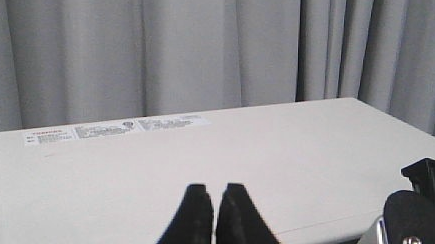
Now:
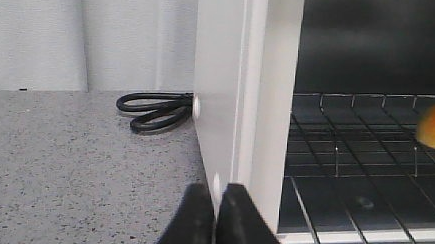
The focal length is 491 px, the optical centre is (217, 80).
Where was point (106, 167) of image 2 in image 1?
out of view
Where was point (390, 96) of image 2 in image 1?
hidden
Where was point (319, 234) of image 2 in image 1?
out of view
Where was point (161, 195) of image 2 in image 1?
out of view
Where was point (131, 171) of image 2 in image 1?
out of view
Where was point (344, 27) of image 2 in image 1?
hidden
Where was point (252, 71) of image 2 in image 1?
out of view
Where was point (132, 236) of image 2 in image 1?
out of view
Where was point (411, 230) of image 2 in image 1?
out of view
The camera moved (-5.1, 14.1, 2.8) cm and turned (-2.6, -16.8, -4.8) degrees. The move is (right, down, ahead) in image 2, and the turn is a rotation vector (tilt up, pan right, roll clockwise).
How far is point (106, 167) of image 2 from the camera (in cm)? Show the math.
Match in image 1: out of view, so can't triangulate
Estimated depth ≈ 42.4 cm
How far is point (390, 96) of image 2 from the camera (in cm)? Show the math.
Match in image 1: hidden, so can't triangulate
Estimated depth ≈ 51.1 cm
